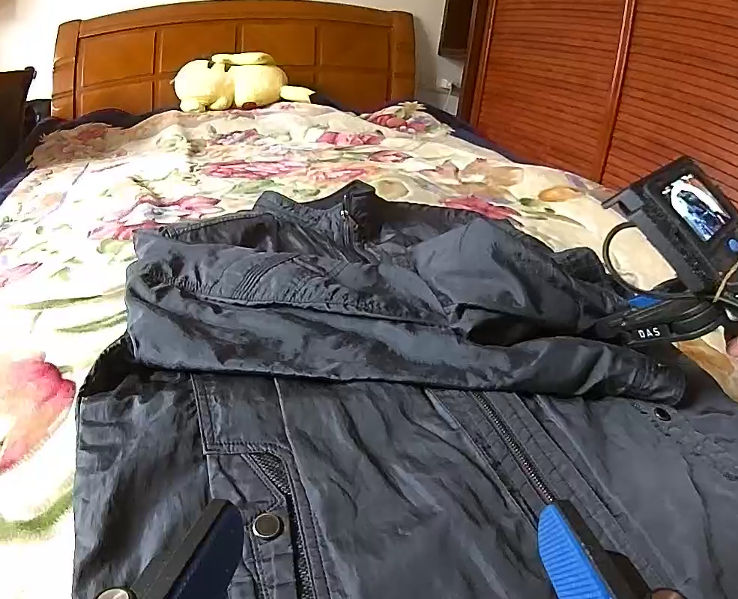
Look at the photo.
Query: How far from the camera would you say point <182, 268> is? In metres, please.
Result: Roughly 0.405 m
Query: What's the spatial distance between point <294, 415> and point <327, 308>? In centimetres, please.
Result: Roughly 12.1 cm
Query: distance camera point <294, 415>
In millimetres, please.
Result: Roughly 269 mm
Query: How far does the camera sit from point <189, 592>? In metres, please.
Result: Roughly 0.070 m
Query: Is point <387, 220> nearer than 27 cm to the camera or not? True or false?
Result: False
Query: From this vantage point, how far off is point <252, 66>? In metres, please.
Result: Roughly 1.362 m
